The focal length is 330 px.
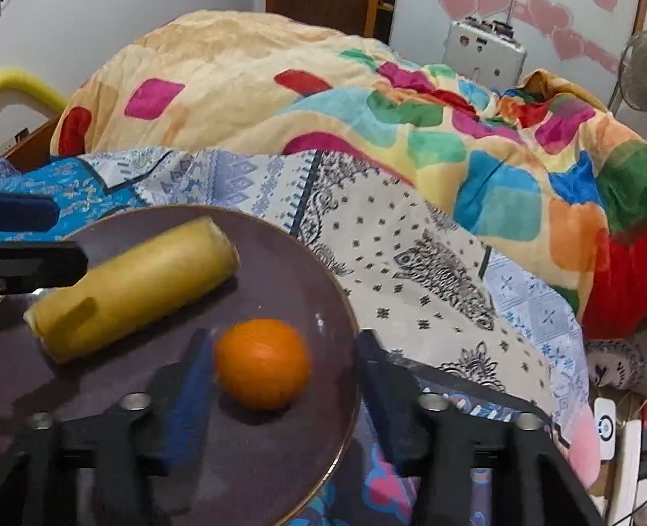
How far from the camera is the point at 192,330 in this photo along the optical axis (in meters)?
0.150

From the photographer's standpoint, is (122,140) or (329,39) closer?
(122,140)

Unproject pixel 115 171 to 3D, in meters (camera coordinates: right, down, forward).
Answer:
(-0.234, -0.105, 0.315)

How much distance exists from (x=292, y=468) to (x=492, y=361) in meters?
0.115

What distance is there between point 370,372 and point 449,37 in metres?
1.579

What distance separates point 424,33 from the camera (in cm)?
141.9

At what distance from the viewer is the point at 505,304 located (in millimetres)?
310

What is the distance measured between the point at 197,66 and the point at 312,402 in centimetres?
54.7

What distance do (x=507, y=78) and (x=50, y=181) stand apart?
159.1cm

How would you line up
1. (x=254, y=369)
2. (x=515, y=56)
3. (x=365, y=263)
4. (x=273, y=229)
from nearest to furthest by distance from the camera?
(x=254, y=369) < (x=273, y=229) < (x=365, y=263) < (x=515, y=56)

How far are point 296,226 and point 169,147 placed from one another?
230 millimetres

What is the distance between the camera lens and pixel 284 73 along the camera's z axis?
17.78 inches

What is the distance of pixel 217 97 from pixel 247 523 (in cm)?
46.0

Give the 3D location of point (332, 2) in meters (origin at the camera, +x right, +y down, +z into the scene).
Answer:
(0.128, -1.839, 1.845)

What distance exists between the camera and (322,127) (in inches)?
12.68

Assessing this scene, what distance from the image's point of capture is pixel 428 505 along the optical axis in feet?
0.155

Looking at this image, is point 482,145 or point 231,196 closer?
point 231,196

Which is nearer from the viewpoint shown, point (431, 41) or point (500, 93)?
point (500, 93)

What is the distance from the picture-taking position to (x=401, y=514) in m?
0.110

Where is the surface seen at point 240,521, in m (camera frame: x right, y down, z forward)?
(-0.025, 0.091, 0.088)

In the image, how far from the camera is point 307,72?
18.90 inches

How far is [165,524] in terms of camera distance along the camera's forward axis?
3.27 inches

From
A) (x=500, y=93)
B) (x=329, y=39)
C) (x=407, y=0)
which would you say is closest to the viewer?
(x=329, y=39)
